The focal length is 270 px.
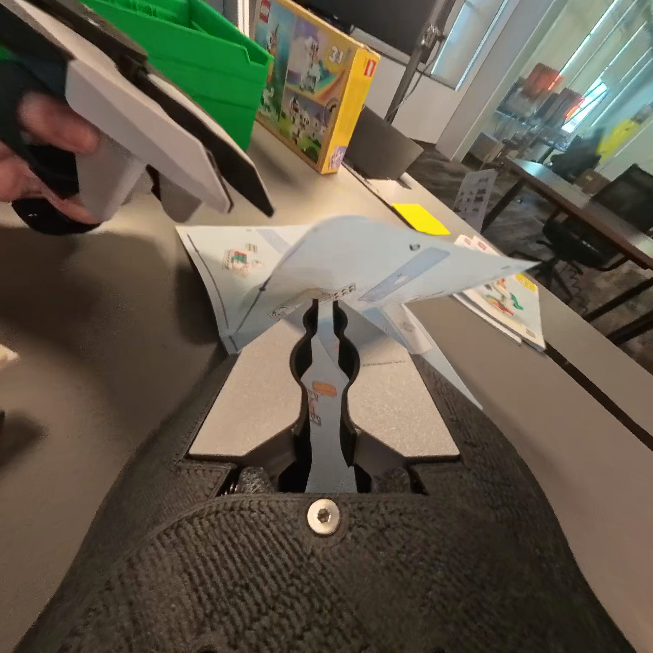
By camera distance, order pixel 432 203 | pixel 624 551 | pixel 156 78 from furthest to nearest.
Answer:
1. pixel 432 203
2. pixel 624 551
3. pixel 156 78

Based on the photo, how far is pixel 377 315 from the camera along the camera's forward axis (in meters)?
0.245

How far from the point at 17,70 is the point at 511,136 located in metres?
6.356

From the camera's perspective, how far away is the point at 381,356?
9.5 cm

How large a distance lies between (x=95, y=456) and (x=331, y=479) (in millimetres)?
115

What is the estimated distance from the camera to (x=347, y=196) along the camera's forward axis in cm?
39.4

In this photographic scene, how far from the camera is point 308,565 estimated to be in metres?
0.044

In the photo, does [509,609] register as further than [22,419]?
No

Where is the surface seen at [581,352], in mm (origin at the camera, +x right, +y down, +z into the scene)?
(325, 34, 349)

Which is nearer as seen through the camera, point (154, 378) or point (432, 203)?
point (154, 378)

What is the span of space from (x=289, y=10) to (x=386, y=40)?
186.3 centimetres

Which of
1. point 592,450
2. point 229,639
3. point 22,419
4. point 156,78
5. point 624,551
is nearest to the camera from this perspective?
point 229,639

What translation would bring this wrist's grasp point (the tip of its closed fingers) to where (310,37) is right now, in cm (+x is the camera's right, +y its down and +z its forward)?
(-1.9, -34.2, 18.4)

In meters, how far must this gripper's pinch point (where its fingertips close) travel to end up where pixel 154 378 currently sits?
0.106

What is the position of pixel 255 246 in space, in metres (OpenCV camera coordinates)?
(-0.064, -0.073, 0.250)

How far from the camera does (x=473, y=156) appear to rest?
4.918 meters

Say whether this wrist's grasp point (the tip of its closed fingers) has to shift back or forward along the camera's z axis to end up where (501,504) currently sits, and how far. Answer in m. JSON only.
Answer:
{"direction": "back", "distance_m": 0.098}

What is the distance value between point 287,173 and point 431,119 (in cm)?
511.0

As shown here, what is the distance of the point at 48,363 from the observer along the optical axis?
0.141 metres

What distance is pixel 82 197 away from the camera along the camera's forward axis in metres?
0.125

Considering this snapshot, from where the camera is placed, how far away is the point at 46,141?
4.37 inches

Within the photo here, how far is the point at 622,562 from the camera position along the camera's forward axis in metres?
0.186

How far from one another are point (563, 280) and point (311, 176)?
2.763 metres

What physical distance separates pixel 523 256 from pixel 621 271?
2.583 m

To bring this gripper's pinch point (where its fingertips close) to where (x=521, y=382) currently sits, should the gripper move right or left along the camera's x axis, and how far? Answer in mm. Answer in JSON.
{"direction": "right", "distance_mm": 191}

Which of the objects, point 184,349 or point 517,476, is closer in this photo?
point 517,476

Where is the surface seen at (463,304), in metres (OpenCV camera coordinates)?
(0.160, -0.026, 0.319)
